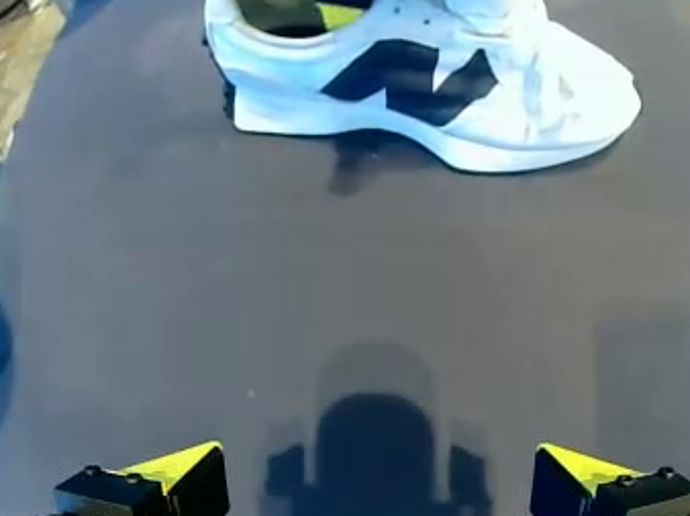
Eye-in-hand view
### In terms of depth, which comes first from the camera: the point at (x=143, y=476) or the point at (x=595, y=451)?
point at (x=143, y=476)

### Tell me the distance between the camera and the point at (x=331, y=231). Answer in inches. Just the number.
10.6

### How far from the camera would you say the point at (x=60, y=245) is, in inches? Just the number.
11.3

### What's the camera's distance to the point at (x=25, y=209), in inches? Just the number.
11.9

